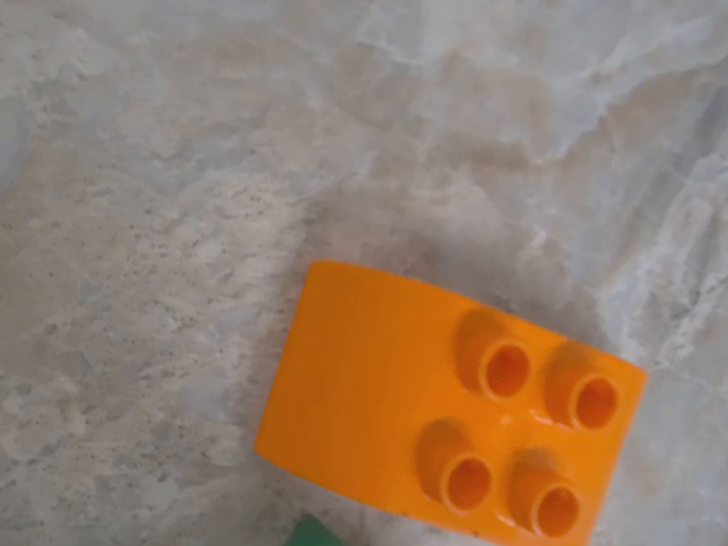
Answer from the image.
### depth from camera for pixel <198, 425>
9.6 centimetres

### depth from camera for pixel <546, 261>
12.5 centimetres

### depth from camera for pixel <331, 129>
10.4 centimetres

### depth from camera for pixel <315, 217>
10.4 centimetres

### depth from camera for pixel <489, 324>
10.1 centimetres

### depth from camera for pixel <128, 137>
9.0 centimetres

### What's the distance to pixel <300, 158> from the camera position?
10.2 centimetres

